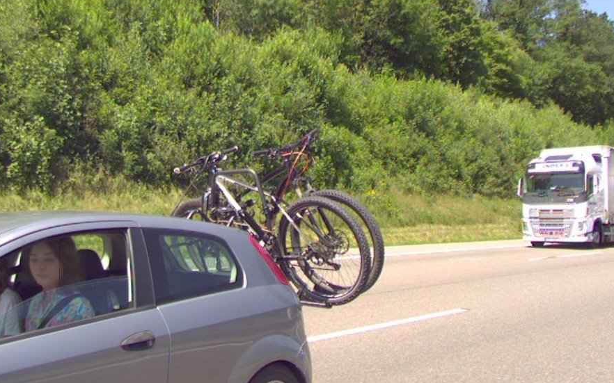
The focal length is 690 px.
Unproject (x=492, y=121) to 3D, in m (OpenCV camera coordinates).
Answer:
(13.99, -5.27, 58.34)

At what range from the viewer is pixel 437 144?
47.5 meters

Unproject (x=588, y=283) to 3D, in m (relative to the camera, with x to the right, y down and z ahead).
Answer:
(5.40, 1.76, 15.05)

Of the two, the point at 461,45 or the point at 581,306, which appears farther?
the point at 461,45

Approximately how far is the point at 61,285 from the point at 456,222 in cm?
3779

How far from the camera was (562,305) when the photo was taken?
11438 mm

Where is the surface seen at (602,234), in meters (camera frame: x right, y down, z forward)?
(11.27, 1.66, 30.08)

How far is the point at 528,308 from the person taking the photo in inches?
433

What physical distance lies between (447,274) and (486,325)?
7.38 metres

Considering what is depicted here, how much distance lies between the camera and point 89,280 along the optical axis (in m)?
4.06

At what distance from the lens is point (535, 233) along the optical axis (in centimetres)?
3054

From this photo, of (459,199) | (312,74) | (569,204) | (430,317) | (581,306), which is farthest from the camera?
(459,199)

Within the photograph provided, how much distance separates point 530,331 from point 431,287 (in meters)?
4.62

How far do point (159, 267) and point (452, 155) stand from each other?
45.3 m

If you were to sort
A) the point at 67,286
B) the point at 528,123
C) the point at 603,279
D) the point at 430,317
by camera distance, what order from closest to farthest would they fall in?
1. the point at 67,286
2. the point at 430,317
3. the point at 603,279
4. the point at 528,123

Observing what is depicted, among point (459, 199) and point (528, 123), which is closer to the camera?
point (459, 199)

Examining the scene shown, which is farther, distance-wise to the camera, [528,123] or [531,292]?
[528,123]

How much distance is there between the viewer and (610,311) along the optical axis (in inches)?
433

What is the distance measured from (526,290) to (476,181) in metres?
35.7

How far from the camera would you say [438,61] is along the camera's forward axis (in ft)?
235

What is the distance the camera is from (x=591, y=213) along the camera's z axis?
29.3m

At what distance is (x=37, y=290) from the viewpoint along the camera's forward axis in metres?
4.14

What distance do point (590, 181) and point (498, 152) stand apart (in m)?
22.9
